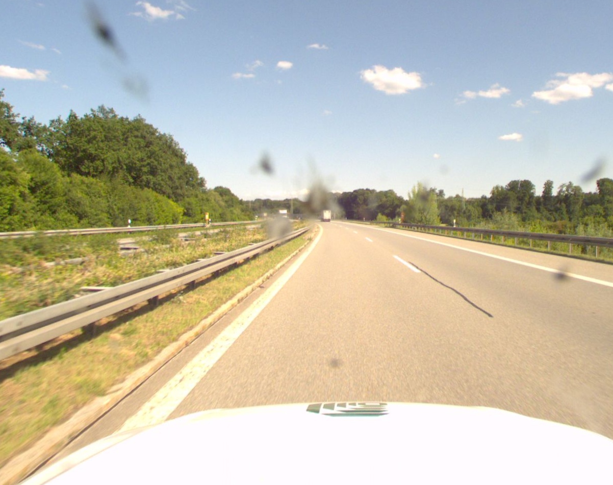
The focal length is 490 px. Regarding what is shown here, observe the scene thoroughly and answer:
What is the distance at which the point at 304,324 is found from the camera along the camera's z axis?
23.6 ft

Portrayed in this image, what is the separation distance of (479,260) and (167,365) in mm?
13231

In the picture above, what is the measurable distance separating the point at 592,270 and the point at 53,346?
41.0 ft

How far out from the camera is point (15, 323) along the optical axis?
13.2ft

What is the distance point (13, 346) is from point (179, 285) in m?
3.91

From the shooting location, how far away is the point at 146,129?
235ft

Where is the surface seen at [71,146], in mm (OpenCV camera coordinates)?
(-28369, -11664, 61780)

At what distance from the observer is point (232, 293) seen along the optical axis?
9.59 metres

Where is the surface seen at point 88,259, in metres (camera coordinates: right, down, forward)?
(-3.06, 0.21, 7.26)

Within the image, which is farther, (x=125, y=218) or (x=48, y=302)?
(x=125, y=218)

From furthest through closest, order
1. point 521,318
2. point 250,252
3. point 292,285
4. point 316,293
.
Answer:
point 250,252 > point 292,285 > point 316,293 > point 521,318

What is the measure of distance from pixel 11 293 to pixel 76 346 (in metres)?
0.91

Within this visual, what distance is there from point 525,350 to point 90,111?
219 ft

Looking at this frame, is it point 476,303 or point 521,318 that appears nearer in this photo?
point 521,318

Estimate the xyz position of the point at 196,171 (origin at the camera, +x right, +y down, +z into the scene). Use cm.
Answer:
(-1754, -1133, 8035)

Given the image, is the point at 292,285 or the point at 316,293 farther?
the point at 292,285

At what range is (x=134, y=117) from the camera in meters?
73.6

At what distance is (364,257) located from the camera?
1893 centimetres

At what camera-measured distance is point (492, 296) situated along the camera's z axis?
9.04m

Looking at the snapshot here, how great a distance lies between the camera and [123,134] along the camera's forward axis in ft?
215

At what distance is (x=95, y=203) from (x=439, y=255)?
29.3m

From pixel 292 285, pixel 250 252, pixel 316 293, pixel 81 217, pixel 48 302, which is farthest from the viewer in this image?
pixel 81 217

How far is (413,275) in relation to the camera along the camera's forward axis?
1261 cm
